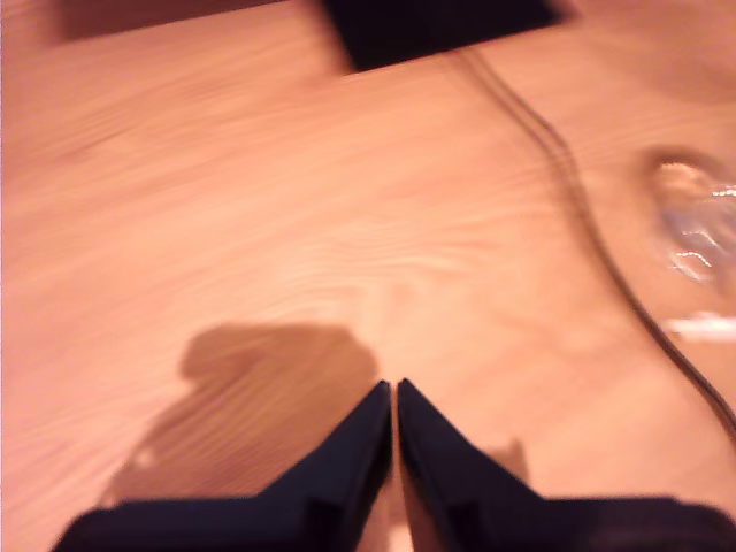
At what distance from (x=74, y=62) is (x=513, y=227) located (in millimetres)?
310

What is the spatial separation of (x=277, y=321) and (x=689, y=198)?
0.885ft

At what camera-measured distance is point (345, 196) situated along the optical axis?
31.9cm

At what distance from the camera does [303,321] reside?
28.1 cm

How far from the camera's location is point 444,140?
1.126 ft

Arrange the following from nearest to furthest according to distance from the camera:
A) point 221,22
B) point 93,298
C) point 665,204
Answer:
point 93,298, point 665,204, point 221,22

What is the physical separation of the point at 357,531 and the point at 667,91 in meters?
0.402

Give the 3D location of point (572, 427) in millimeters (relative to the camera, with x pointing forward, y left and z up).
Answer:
(266, -97, -72)

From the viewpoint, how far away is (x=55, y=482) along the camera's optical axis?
0.780ft

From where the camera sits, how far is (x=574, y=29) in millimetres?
399

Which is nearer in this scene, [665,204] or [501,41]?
[665,204]

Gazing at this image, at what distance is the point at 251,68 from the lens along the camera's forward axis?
35.9cm

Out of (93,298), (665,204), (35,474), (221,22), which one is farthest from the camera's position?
(221,22)

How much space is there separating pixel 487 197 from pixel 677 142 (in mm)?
145

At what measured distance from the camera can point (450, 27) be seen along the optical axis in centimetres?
38.4

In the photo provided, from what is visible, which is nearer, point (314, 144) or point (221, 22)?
point (314, 144)

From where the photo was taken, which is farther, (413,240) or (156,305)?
(413,240)

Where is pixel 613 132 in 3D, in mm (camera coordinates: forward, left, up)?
(356, -158, 105)

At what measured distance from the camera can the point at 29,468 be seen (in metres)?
0.239

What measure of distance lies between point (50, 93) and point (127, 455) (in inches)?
9.60

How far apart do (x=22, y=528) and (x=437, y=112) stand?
0.324 meters

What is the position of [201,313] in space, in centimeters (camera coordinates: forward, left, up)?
(27.9, 9.6, -1.4)

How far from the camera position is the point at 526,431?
0.263m
